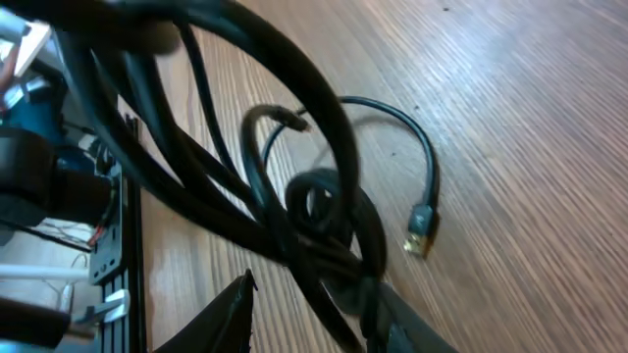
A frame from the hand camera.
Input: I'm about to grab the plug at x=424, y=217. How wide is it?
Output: Somewhere near 1.7 centimetres.
